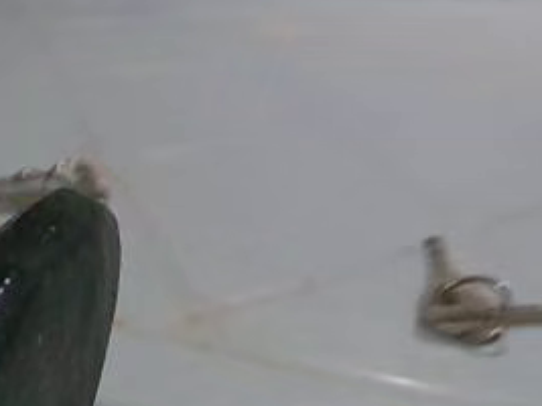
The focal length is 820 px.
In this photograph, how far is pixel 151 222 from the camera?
0.941ft

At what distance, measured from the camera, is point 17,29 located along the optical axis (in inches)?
20.10

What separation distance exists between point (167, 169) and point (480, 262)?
12.7cm

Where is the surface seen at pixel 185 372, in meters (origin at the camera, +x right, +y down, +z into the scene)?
(-0.021, 0.043, 0.212)

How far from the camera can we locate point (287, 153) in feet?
1.163

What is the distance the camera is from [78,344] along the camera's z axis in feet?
0.284

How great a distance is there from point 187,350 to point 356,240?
85mm

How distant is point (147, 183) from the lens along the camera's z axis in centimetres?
31.4

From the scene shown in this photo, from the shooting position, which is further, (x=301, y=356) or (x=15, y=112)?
(x=15, y=112)

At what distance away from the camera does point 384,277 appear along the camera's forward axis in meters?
0.261

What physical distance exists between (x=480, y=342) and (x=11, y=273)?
0.179 m

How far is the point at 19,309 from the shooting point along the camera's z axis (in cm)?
7.2

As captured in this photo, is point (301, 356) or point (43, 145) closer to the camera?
point (301, 356)

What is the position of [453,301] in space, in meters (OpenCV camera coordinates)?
(0.055, 0.029, 0.247)

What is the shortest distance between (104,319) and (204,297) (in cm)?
14.8

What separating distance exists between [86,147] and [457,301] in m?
0.172

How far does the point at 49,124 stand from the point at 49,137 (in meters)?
0.015

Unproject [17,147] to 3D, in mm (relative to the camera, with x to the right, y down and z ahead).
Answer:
(-102, -23, 337)

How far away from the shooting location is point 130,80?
1.418ft

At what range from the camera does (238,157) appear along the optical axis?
1.133 feet
